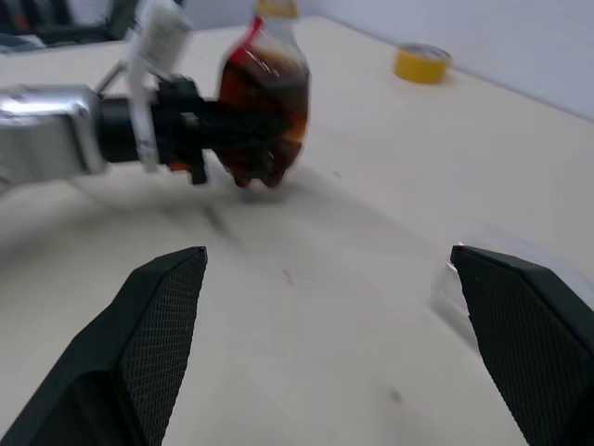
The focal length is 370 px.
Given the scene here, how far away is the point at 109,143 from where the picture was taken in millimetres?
254

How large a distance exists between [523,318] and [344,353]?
17.3 cm

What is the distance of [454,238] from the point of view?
1.039 ft

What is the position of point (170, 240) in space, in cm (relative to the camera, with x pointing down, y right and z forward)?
(1.4, -9.7, 28.9)

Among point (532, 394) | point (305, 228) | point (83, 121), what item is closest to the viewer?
point (532, 394)

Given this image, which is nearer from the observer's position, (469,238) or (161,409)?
(161,409)

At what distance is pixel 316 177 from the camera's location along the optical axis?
363 millimetres

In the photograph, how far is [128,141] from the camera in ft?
0.841

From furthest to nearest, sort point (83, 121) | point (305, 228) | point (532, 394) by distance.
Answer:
1. point (305, 228)
2. point (83, 121)
3. point (532, 394)

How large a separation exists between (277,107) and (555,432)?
25.1 cm

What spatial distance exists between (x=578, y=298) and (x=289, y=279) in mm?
212

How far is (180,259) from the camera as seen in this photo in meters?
0.087

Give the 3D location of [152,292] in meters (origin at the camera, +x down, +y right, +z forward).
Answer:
(0.013, -0.027, 0.070)

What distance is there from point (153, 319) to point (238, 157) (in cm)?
23.5

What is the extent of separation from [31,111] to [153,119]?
0.240ft

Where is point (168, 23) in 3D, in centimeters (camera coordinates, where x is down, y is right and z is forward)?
(-11.7, -7.3, 21.1)

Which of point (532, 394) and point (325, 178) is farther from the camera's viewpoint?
point (325, 178)

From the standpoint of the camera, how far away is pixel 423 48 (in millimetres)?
587

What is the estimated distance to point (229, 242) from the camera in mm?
292

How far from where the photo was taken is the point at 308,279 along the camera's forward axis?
0.272 metres

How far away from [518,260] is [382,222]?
0.244 metres

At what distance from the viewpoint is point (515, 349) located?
0.074m

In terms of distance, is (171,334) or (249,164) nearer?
(171,334)
